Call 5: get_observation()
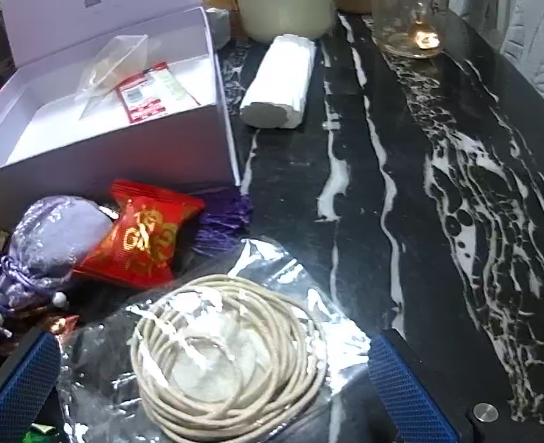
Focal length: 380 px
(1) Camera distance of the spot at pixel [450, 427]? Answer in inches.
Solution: 2.7 inches
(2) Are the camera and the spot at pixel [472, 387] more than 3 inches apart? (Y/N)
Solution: Y
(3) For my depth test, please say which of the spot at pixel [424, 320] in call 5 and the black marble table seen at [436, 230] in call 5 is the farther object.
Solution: the black marble table seen at [436, 230] in call 5
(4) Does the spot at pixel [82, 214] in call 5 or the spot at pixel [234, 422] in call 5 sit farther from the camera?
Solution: the spot at pixel [82, 214] in call 5
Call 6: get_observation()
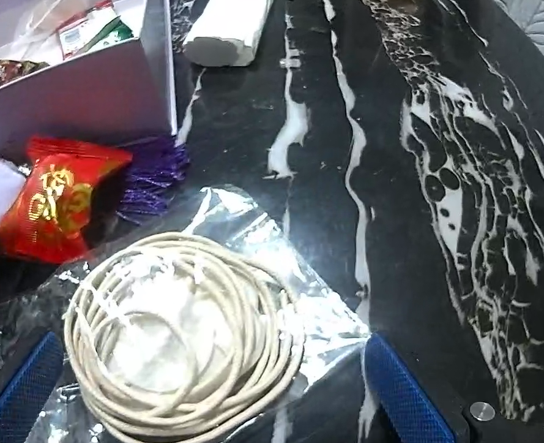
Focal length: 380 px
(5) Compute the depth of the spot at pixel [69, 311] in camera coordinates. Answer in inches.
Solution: 4.7 inches
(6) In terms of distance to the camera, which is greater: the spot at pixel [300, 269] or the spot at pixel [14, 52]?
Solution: the spot at pixel [14, 52]
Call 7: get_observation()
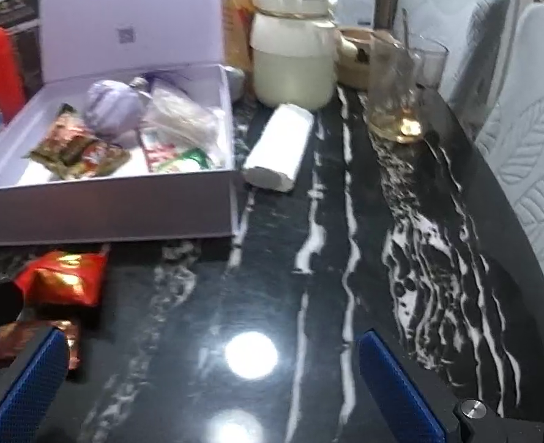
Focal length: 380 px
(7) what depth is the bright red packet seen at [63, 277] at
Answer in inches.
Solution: 8.0 inches
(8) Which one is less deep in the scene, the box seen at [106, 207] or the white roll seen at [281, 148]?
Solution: the box
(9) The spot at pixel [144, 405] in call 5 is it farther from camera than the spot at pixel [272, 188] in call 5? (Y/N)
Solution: N
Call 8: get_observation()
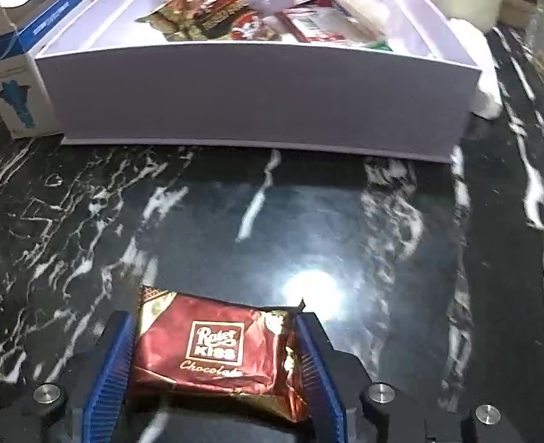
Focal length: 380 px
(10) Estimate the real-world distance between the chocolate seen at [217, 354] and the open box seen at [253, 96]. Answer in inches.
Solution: 4.5 inches
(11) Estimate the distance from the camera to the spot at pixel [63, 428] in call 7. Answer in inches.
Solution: 6.3 inches
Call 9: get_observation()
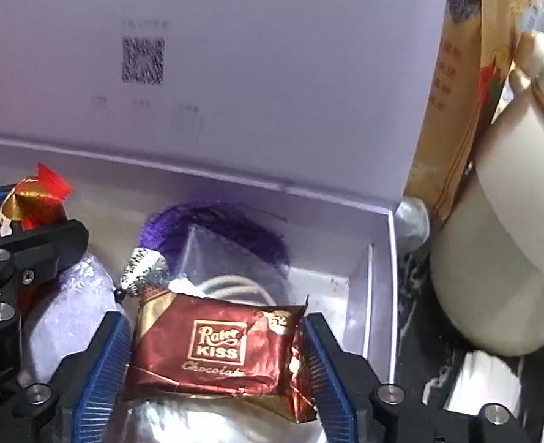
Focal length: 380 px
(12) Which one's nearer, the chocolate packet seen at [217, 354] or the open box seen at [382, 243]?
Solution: the chocolate packet
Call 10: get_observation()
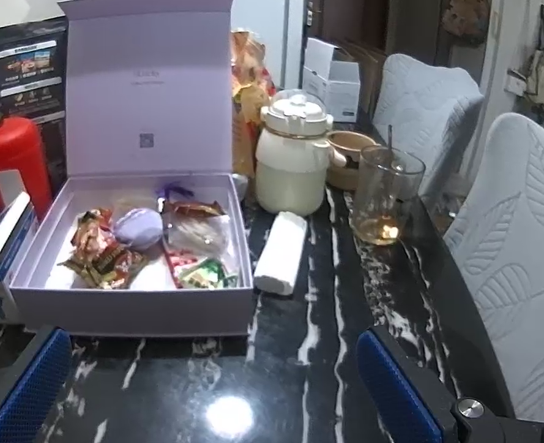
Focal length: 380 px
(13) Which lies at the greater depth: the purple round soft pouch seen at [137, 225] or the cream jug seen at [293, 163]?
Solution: the cream jug
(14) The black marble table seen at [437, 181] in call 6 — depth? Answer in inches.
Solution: 6.2 inches
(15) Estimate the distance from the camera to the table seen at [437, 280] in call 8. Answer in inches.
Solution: 5.8 inches
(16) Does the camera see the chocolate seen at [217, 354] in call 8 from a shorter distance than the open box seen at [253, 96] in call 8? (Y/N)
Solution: Y
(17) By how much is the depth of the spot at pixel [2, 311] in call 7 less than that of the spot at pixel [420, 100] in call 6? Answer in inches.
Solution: 3.0 inches
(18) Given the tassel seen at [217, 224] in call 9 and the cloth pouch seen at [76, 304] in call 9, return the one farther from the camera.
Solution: the tassel
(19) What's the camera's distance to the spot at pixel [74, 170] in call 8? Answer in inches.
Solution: 7.0 inches
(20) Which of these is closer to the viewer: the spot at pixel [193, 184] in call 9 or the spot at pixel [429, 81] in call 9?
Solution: the spot at pixel [429, 81] in call 9
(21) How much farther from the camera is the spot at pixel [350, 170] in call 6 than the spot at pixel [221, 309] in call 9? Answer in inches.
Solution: 1.8 inches
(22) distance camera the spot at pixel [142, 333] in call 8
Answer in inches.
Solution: 4.4 inches
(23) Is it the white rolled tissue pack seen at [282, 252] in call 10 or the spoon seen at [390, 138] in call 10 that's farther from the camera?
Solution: the spoon
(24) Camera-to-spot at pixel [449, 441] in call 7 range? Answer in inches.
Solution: 2.6 inches
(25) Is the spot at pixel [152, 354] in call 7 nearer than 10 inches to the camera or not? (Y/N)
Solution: Y
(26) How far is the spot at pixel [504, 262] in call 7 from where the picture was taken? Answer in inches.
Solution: 10.7 inches
